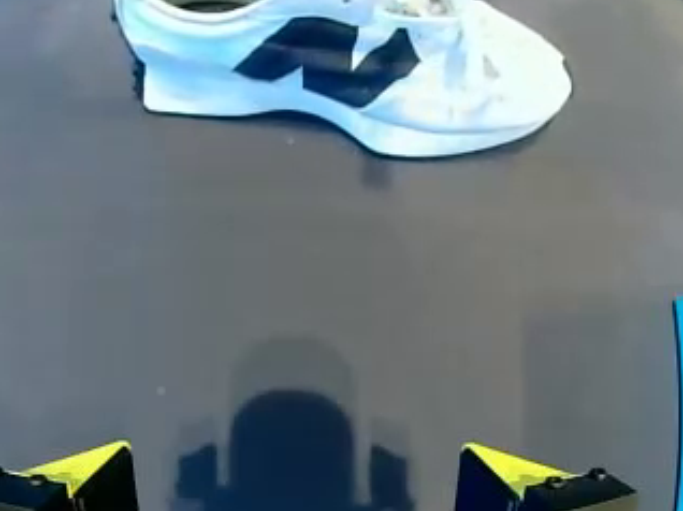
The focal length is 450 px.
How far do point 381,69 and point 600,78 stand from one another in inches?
9.01

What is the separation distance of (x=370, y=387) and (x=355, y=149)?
0.146 m

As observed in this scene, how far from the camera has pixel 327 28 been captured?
0.691 ft

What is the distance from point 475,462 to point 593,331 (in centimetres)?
20.8

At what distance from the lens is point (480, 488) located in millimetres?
101

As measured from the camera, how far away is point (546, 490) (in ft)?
0.251

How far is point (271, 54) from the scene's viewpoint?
0.223m

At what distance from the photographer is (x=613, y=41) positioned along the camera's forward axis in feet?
1.136

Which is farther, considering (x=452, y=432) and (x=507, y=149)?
(x=507, y=149)

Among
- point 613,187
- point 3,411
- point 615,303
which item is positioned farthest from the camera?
point 613,187

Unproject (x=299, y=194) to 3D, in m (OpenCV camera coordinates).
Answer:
(-0.025, -0.037, 0.271)

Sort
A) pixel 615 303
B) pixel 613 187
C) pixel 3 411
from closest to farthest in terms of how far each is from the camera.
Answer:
pixel 3 411, pixel 615 303, pixel 613 187

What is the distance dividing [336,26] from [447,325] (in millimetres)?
176

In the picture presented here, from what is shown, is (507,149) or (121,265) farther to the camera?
(507,149)

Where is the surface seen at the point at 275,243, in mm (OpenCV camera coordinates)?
(-38, -7, 261)

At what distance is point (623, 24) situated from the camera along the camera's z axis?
35.8 cm

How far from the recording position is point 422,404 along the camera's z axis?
24.4 centimetres

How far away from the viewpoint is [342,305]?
0.255 meters

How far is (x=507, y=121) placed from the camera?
270 mm

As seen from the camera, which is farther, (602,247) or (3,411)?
(602,247)

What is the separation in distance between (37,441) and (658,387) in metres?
0.421

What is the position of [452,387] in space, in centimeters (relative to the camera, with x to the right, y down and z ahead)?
(6.5, 7.5, 24.8)

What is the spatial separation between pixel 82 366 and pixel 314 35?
8.95 inches
